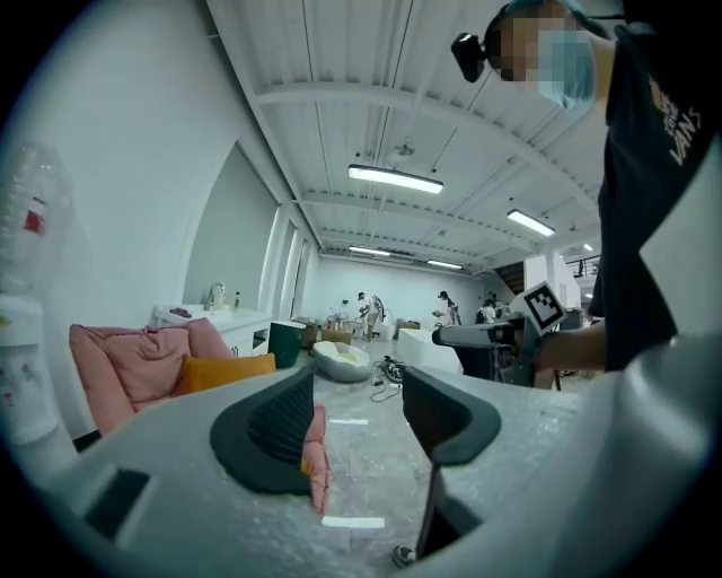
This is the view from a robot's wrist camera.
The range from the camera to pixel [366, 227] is 429 centimetres.
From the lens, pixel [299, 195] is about 275 centimetres away.
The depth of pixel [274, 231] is 275 centimetres.
